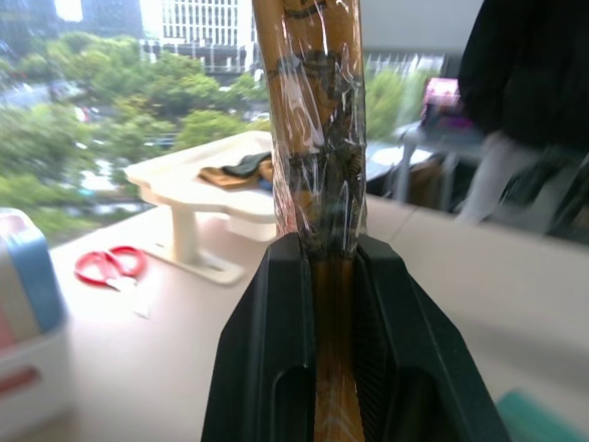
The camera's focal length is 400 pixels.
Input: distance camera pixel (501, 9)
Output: 87.0 centimetres or so.
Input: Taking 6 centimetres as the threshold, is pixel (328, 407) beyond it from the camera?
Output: yes
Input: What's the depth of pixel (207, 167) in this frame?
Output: 55.9 centimetres.
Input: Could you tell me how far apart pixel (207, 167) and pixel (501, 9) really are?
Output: The distance is about 76.9 centimetres.
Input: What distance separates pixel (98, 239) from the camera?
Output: Maybe 54.5 centimetres.
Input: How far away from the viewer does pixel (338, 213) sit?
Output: Close to 8.3 centimetres.
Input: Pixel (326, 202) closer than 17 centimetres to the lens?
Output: yes
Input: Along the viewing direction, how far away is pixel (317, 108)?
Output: 8.2 centimetres or so.
